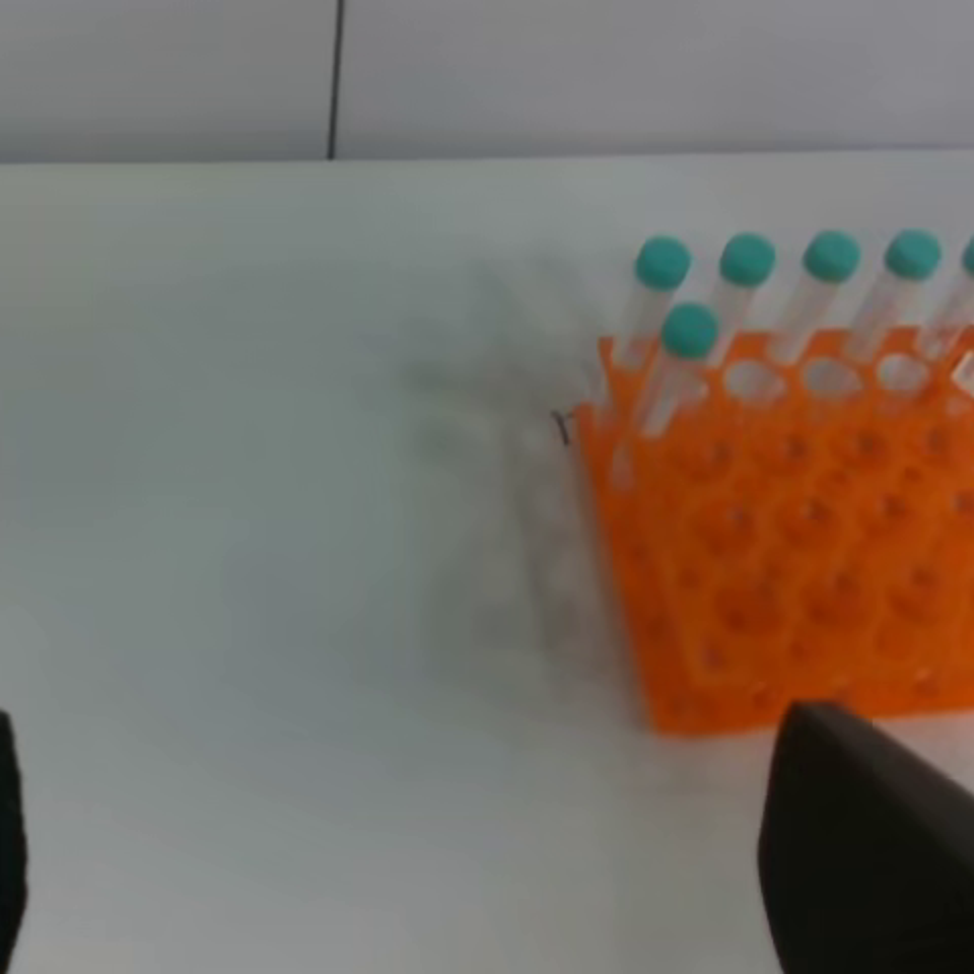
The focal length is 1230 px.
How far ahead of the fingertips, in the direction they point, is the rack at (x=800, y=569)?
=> 337 millimeters
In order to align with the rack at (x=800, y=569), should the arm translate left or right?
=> right
